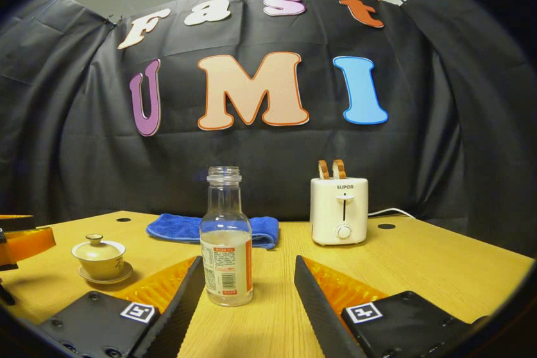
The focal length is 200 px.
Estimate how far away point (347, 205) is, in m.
0.379
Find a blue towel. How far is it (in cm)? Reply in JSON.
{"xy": [172, 227], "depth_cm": 48.4}
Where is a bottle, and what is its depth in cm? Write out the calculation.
Pixel: (223, 225)
Endpoints: (200, 236), (251, 235)
Span in pixels = √((251 - 200)² + (236 - 235)²) = 51 px
Actual span ≈ 5.4 cm
Depth = focal length × actual span / span in pixels = 200 × 5.4 / 51 = 21.2 cm
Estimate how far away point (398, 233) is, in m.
0.397
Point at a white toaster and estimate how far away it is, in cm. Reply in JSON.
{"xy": [337, 193], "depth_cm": 38.6}
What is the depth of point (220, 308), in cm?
19.5
